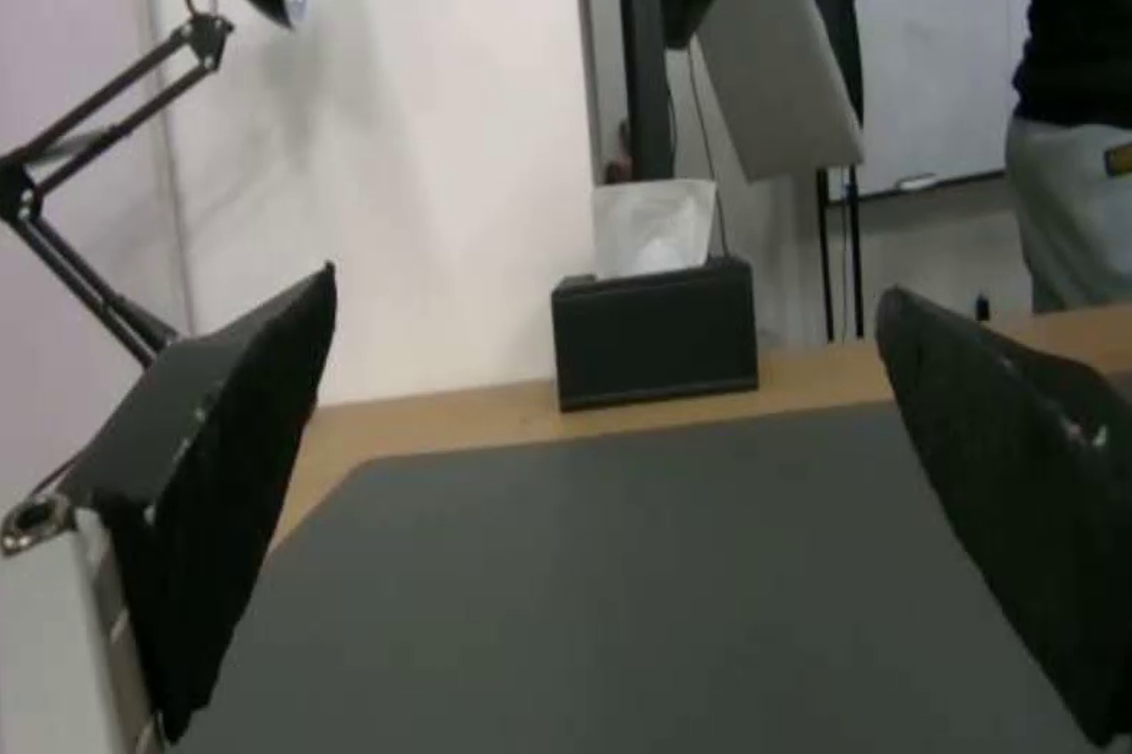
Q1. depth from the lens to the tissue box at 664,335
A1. Approximately 70.2 cm.

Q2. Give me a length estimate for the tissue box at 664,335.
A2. Approximately 19.7 cm.

